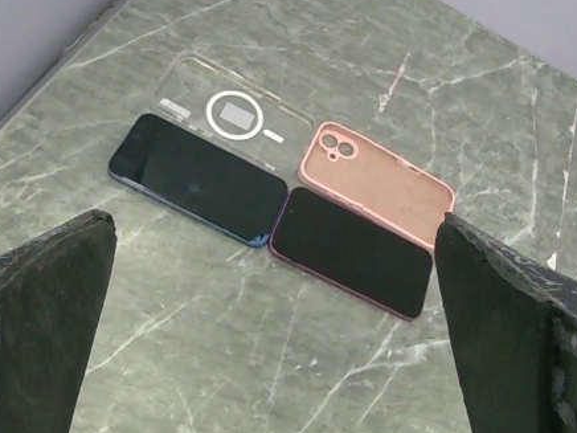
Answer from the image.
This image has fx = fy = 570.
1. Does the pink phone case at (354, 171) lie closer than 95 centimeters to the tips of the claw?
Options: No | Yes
Yes
